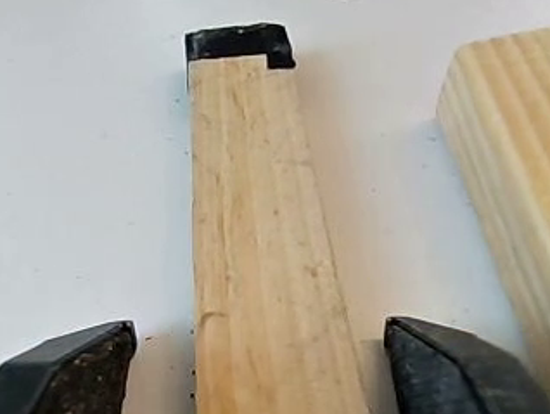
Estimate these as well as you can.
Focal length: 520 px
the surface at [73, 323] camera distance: 0.104 meters.
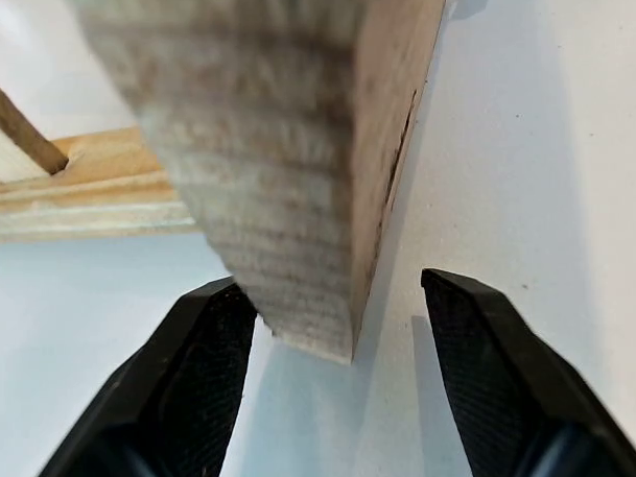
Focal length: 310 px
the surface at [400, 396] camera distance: 0.093 meters.
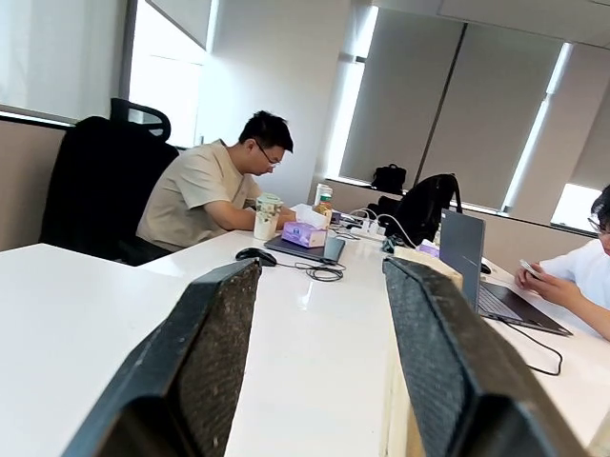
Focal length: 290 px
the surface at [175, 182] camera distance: 1.067 meters.
